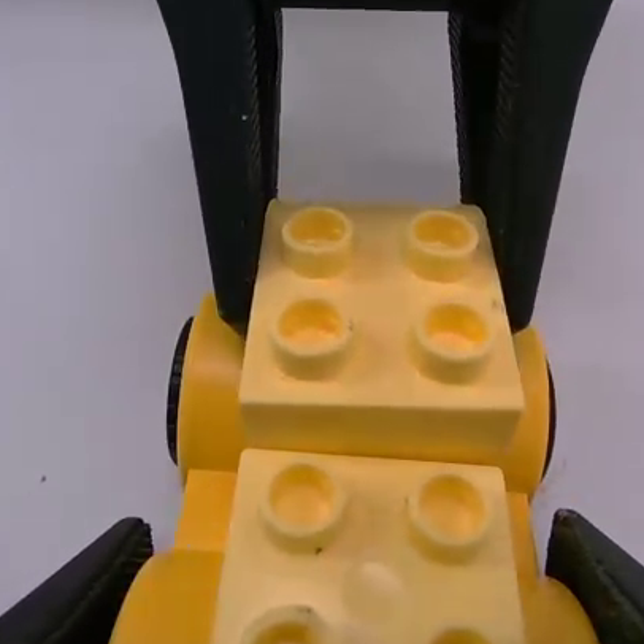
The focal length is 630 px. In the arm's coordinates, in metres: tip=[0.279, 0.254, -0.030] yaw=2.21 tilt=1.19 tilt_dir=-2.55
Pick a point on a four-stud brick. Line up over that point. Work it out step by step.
Four-stud brick: at (381, 391)
Going straight down, the gripper lands at: (345, 551)
Gap right in the image ≈ 0.002 m
Gap up in the image ≈ 0.006 m
Image right, in the arm's axes = (cos(yaw), sin(yaw)) = (cos(2.21), sin(2.21)) = (-0.597, 0.803)
Image up, in the arm's axes = (-sin(yaw), cos(yaw)) = (-0.803, -0.597)
Move = gap right * image right + gap up * image up = 0.002 * (-0.597, 0.803) + 0.006 * (-0.803, -0.597) = (-0.006, -0.002) m
Target = tip + move = (0.279, 0.254) + (-0.006, -0.002) = (0.273, 0.252) m
Length of the move = sqrt((-0.006)^2 + (-0.002)^2) = 0.006 m
Lined up to begin with (within 0.02 m)? 0.006 < 0.02, so yes
